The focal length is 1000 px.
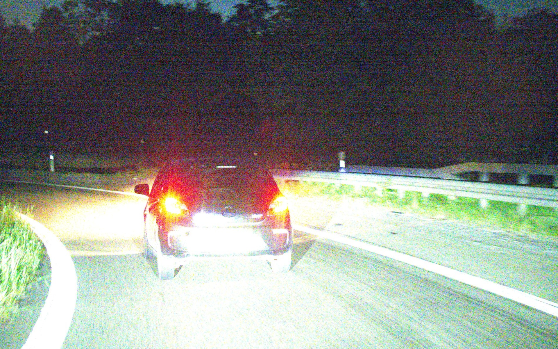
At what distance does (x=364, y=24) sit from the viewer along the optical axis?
3091 cm

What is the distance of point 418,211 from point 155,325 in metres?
12.5

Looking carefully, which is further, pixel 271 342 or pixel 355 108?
pixel 355 108

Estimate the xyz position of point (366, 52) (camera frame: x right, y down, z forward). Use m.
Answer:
(2.79, -3.68, 31.23)

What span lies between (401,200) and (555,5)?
51.5 meters

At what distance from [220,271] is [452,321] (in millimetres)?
2570

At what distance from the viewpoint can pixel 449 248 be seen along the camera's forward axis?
15.9 meters

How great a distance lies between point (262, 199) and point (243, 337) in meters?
2.43

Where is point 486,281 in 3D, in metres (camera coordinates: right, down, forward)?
(2.59, 1.36, 12.34)

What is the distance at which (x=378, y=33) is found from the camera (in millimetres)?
31172

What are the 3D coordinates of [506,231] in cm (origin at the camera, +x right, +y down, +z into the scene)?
(402, 106, 1746)

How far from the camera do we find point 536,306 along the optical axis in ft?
34.3

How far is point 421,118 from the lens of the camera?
102 ft

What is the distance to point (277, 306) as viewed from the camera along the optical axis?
10.7 m

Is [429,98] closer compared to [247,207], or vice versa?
[247,207]

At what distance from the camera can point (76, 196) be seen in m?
31.8

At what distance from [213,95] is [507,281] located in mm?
36032

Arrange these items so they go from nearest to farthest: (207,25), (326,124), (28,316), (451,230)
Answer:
1. (28,316)
2. (451,230)
3. (326,124)
4. (207,25)

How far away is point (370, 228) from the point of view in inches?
775

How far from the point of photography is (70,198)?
30881 millimetres

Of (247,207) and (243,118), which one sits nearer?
(247,207)

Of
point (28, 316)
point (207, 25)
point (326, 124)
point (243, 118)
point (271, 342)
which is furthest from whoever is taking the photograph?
point (243, 118)

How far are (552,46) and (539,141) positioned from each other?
280 inches
